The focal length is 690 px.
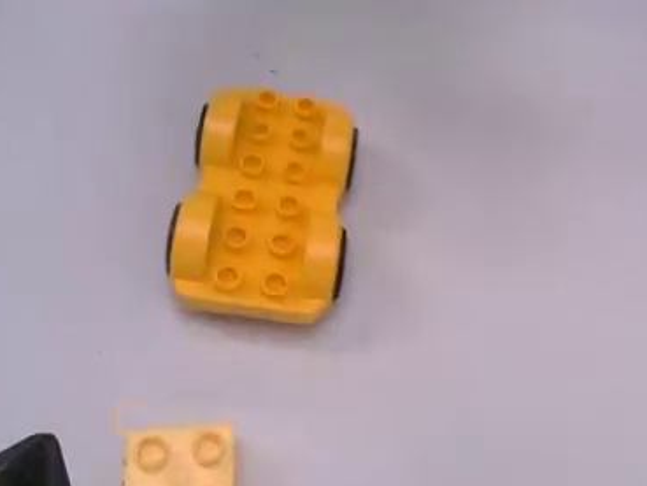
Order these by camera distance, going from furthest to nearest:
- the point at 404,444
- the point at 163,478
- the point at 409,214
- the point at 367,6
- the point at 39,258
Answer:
the point at 367,6, the point at 409,214, the point at 39,258, the point at 404,444, the point at 163,478

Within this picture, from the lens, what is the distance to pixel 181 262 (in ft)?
0.773

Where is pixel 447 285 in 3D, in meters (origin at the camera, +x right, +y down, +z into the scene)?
(0.050, 0.017, 0.270)

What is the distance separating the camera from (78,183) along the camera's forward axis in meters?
0.276

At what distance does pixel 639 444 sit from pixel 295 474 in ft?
0.415

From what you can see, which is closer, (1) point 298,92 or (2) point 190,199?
(2) point 190,199

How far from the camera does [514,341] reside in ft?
0.856

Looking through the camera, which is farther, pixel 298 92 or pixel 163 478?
pixel 298 92

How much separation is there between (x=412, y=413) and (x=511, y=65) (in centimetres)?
18.6

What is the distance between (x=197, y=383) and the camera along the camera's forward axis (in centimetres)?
24.2

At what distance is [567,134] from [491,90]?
42mm

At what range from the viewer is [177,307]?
0.836ft

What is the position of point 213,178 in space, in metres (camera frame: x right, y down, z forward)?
(-0.040, -0.024, 0.259)

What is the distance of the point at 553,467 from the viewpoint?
0.238 m

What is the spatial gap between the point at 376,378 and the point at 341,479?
3.7cm

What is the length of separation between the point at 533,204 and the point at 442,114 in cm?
5.9

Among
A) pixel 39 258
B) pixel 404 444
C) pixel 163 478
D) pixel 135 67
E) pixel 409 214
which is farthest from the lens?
pixel 135 67

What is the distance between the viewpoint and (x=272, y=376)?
24.5 cm

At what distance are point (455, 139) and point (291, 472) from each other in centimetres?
16.0

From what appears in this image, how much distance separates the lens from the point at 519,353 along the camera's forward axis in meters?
0.258

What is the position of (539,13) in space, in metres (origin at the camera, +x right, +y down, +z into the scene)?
(0.117, -0.124, 0.358)

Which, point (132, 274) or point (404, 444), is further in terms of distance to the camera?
point (132, 274)

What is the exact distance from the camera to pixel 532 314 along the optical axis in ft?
0.876
